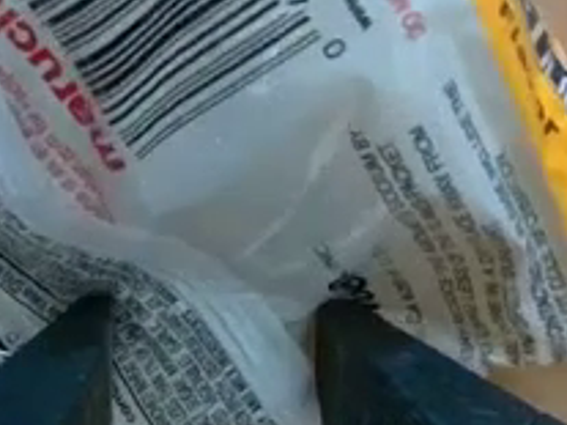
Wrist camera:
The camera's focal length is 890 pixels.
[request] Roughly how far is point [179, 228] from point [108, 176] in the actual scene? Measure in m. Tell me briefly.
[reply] Somewhere around 0.010 meters.
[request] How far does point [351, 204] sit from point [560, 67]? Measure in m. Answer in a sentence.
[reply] That's roughly 0.027 meters.
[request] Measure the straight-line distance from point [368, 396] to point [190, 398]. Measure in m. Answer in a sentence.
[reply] It comes to 0.025 meters.
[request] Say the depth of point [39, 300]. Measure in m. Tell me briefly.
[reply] Somewhere near 0.103 meters.
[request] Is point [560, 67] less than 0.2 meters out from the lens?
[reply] yes
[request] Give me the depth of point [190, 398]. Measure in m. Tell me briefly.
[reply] 0.105 meters.
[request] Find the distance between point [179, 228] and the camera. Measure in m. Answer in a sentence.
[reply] I'd say 0.098 meters.
